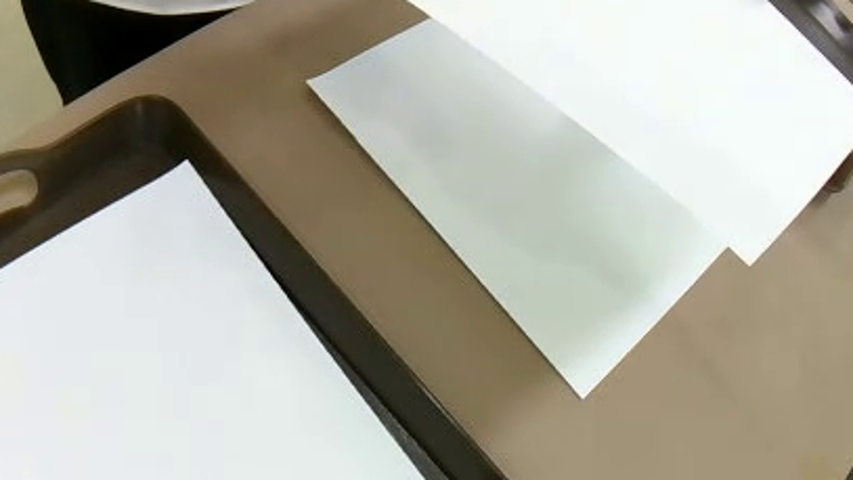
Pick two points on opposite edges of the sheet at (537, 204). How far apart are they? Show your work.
Real span ≈ 29.3 cm
Opposite edges: (379, 47), (655, 322)
Span in pixels = √((655 - 379)² + (322 - 47)²) = 390 px
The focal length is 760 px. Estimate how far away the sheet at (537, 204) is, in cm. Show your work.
Depth = focal length · real span / span in pixels = 760 · 29.3 / 390 = 57.1 cm
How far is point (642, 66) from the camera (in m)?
0.370
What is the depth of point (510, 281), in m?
0.513
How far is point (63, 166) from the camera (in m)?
0.445
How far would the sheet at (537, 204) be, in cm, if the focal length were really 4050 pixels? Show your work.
Depth = focal length · real span / span in pixels = 4050 · 29.3 / 390 = 304.3 cm
